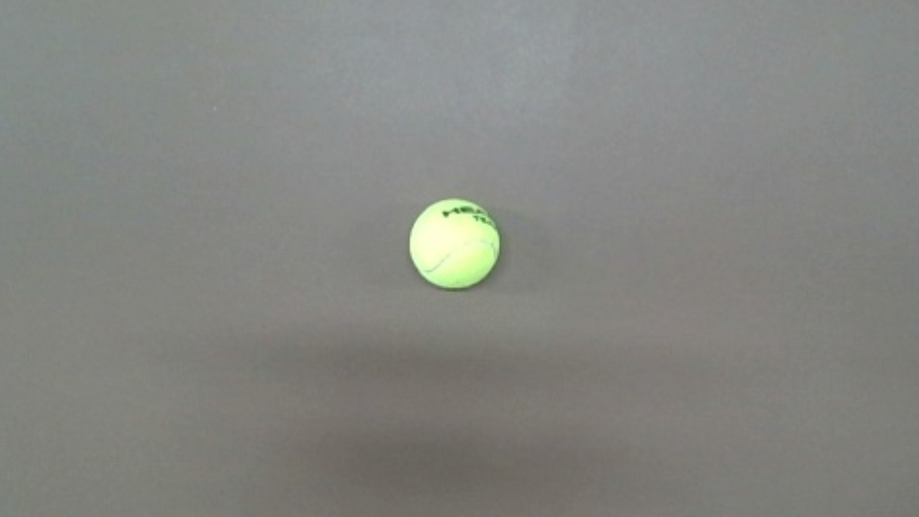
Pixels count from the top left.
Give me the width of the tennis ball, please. 0.066 m
